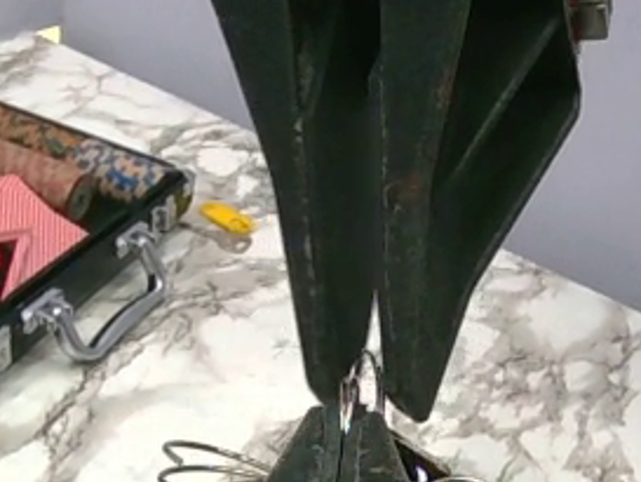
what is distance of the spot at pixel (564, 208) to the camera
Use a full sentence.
The image puts the spot at pixel (564, 208) at a depth of 76.8cm.
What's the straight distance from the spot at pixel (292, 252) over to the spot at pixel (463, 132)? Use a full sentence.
The Euclidean distance from the spot at pixel (292, 252) to the spot at pixel (463, 132) measures 3.6cm.
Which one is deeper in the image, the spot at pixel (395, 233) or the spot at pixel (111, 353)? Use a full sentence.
When the spot at pixel (111, 353) and the spot at pixel (395, 233) are compared by camera distance, the farther is the spot at pixel (111, 353).
